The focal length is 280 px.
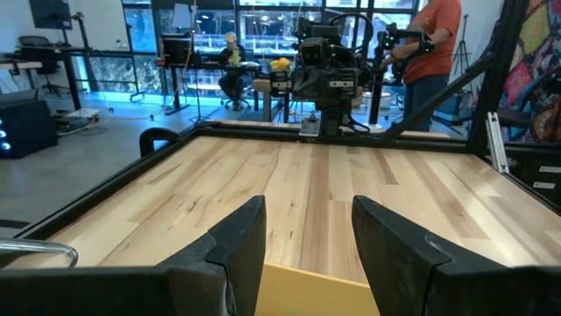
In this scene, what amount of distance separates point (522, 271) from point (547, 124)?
3120 mm

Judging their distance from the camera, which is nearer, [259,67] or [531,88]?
[531,88]

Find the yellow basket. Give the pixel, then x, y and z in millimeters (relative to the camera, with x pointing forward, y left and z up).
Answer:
[307,290], at (213, -18, -97)

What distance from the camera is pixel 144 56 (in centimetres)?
415.2

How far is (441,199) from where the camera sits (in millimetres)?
487

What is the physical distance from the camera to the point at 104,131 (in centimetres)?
380.2

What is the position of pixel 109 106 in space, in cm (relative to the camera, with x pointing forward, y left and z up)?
(436.8, 270.0, 84.1)

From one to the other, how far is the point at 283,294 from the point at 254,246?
0.522 ft

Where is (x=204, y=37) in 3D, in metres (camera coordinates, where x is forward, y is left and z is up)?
(3.845, 1.070, 1.680)

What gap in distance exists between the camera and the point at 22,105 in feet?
9.417

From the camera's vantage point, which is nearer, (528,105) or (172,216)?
(172,216)

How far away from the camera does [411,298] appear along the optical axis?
0.218ft

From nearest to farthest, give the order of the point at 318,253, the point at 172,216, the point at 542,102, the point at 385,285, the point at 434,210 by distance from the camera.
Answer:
the point at 385,285
the point at 318,253
the point at 172,216
the point at 434,210
the point at 542,102

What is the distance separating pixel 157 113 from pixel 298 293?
452.7cm

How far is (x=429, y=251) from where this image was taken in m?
0.064

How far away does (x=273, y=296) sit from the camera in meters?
0.223

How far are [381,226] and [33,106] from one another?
3991 millimetres

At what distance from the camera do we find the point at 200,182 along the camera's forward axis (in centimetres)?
53.2
